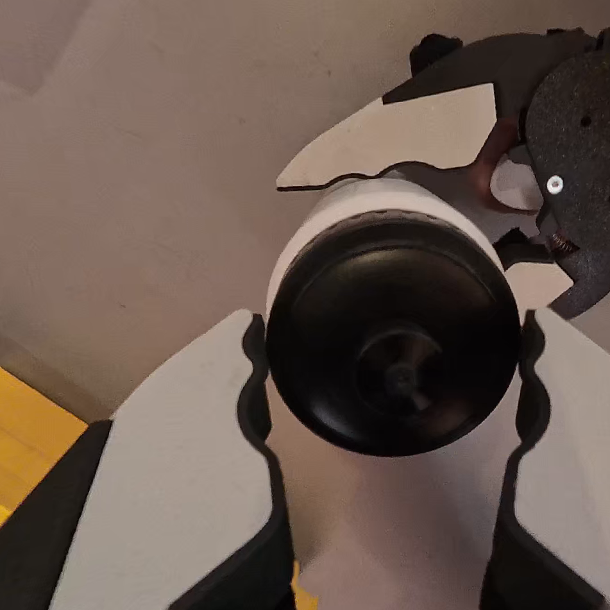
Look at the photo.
Query: What's the range from the camera to the spot at pixel x=232, y=292? Answer in a sentence.
Result: The estimated depth of the spot at pixel x=232, y=292 from the camera is 35.4 centimetres.
Query: Between the spot at pixel x=501, y=15 and the spot at pixel x=578, y=462, what's the distance? Answer in a sentence.
Result: The direct distance between the spot at pixel x=501, y=15 and the spot at pixel x=578, y=462 works out to 28.3 centimetres.
Query: If you stretched a string from the spot at pixel x=232, y=292 straight to the spot at pixel x=59, y=122, how long would it be? Answer in a sentence.
Result: The 3D distance between the spot at pixel x=232, y=292 and the spot at pixel x=59, y=122 comes to 13.3 centimetres.
Query: Okay, the spot at pixel x=578, y=462 versus the spot at pixel x=408, y=272: which one's closer to the camera? Answer in a sentence.
Result: Of the two, the spot at pixel x=578, y=462 and the spot at pixel x=408, y=272, the one nearest the camera is the spot at pixel x=578, y=462.
Query: How much distance separates the camera from the spot at pixel x=91, y=240? Answer in a sentence.
Result: Measured from the camera, the spot at pixel x=91, y=240 is 35.9 centimetres away.
Query: what depth is the spot at pixel x=501, y=15 at
Answer in a sentence.
Result: The estimated depth of the spot at pixel x=501, y=15 from the camera is 28.0 centimetres.
Query: What's the z-distance of the spot at pixel x=77, y=345 from the camera? Answer in a sentence.
Result: Seen from the camera, the spot at pixel x=77, y=345 lies at a depth of 38.4 centimetres.
Query: Measure the spot at pixel x=91, y=240 to the spot at pixel x=77, y=345, straight line. Answer in a sentence.
Result: The spot at pixel x=77, y=345 lies at a distance from the spot at pixel x=91, y=240 of about 7.5 centimetres.
